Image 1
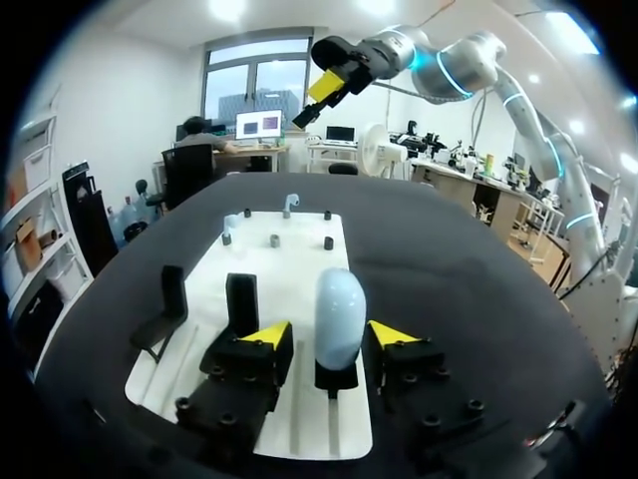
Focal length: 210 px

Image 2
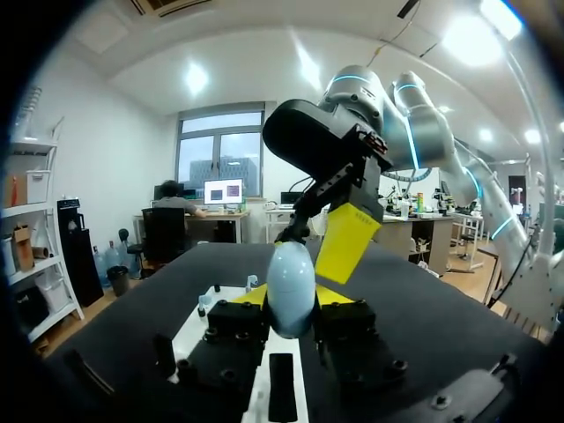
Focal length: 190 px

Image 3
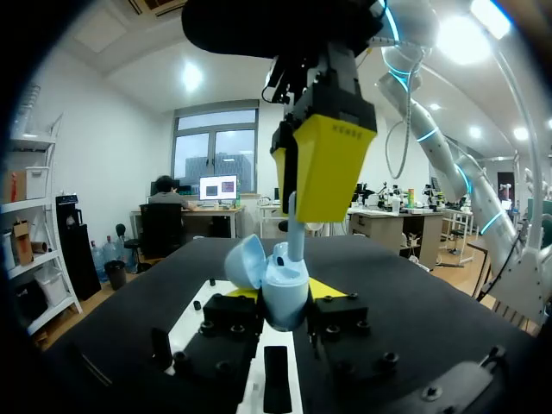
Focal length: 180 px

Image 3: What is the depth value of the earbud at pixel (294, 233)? 0.08 metres
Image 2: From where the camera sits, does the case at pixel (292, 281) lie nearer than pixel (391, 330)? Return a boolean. true
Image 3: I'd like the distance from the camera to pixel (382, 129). 2.58 metres
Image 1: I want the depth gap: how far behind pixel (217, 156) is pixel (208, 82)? 0.53 metres
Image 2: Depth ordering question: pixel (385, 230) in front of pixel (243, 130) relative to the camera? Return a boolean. true
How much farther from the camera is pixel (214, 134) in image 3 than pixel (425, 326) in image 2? 2.65 metres
